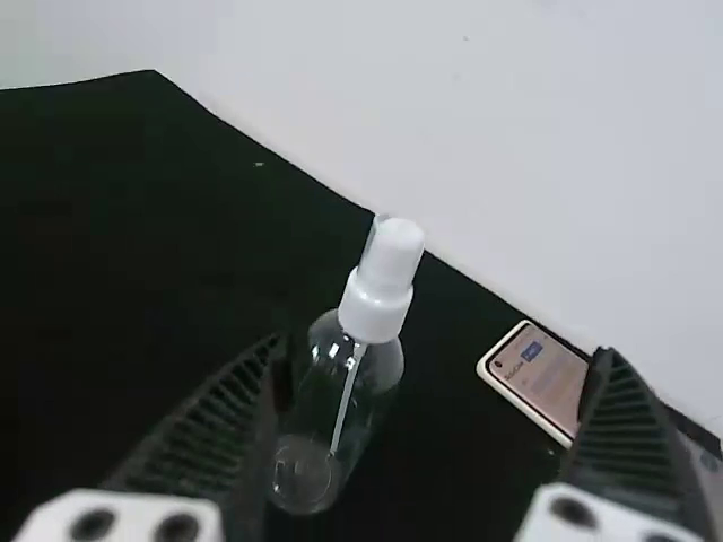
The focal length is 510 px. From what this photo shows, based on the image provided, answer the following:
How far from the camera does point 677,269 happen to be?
36.2 centimetres

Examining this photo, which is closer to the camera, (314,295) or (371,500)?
(371,500)

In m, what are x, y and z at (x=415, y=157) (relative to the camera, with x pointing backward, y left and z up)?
(-0.434, -0.051, 0.091)

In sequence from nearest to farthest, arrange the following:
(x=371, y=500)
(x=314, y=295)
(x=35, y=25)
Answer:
(x=371, y=500)
(x=314, y=295)
(x=35, y=25)

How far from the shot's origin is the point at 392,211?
0.466 meters

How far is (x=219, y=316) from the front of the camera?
301 millimetres

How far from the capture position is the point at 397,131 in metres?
0.433

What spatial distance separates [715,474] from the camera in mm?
317

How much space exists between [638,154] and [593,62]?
0.069m

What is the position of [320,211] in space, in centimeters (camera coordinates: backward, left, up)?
(-42.1, 2.8, 4.4)

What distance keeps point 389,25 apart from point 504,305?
236mm

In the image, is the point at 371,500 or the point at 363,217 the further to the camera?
the point at 363,217

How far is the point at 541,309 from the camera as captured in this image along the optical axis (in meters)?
0.424

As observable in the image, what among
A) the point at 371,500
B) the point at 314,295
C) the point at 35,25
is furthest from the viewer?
the point at 35,25

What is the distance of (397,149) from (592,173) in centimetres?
15.5

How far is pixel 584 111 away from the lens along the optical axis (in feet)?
1.179

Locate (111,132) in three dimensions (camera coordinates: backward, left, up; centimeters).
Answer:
(-42.4, 20.0, 10.9)

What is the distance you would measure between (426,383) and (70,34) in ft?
1.855

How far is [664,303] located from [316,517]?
292mm

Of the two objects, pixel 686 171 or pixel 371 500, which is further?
pixel 686 171

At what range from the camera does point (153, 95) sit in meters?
0.489

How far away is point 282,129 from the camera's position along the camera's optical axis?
494mm

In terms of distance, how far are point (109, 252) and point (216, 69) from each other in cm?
26.2
